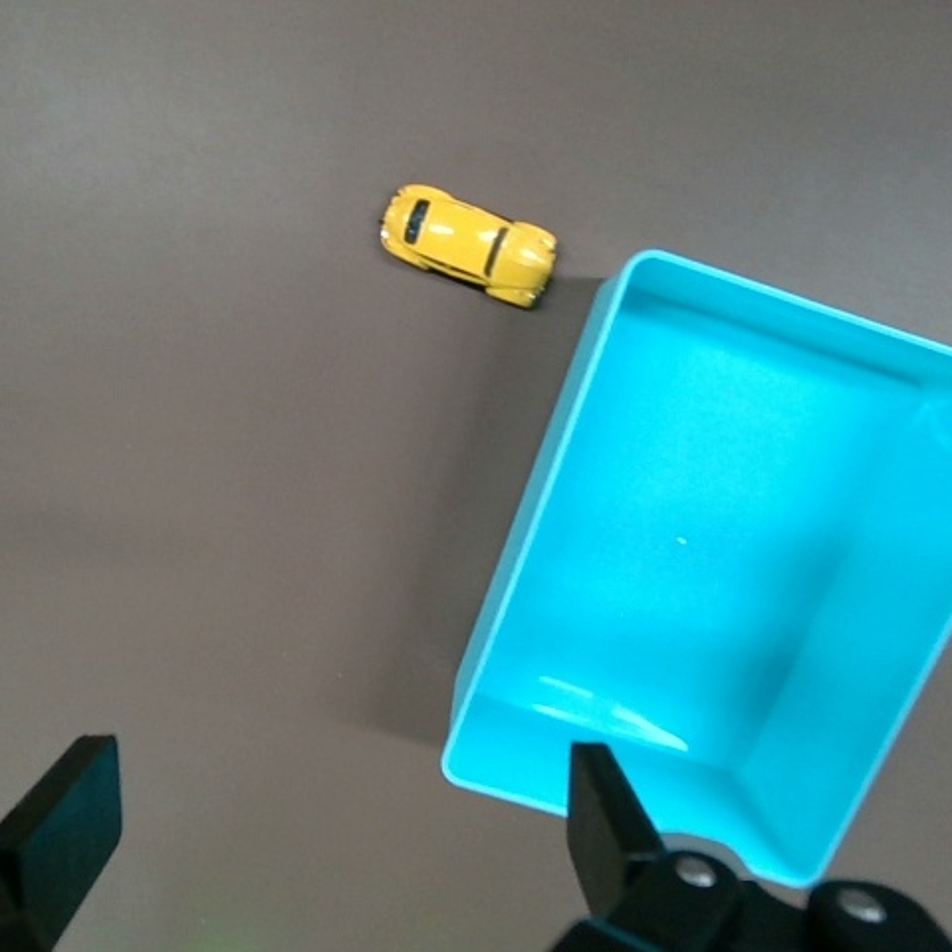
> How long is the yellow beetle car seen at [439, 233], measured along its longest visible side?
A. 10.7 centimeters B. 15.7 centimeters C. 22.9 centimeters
A.
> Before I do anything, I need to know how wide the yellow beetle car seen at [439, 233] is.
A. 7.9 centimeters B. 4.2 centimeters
B.
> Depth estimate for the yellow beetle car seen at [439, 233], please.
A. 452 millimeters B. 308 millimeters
A.
